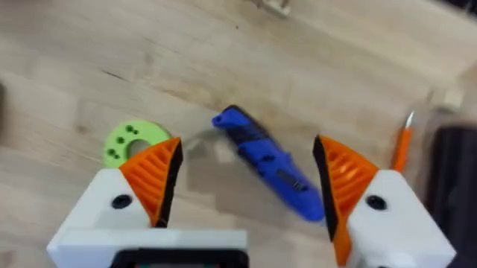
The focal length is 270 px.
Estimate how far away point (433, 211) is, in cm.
40.9
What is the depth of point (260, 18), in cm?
42.0
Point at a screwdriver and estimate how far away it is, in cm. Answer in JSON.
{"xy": [399, 159], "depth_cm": 42.7}
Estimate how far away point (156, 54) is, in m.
0.391
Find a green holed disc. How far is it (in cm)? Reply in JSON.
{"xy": [133, 130], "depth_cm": 36.5}
